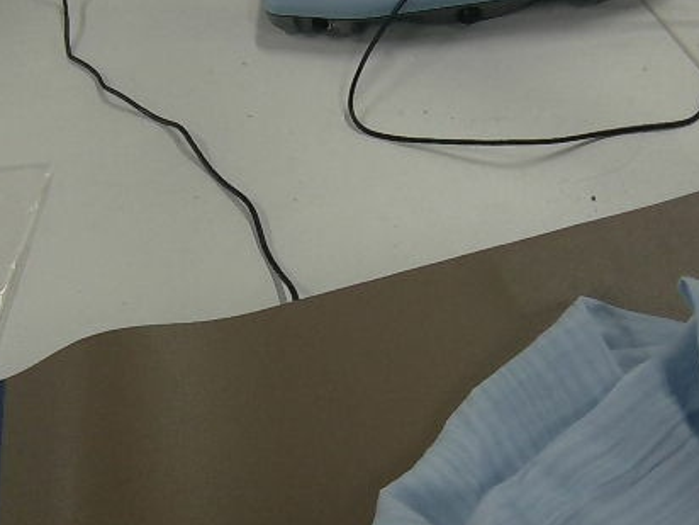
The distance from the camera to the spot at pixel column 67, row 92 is 24 in.
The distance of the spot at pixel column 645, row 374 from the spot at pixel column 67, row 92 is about 19 in.
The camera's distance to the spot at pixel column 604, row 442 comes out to 10 in.
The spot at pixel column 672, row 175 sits 18 in from the camera.
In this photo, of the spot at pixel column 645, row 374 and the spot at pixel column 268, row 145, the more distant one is the spot at pixel column 268, row 145.
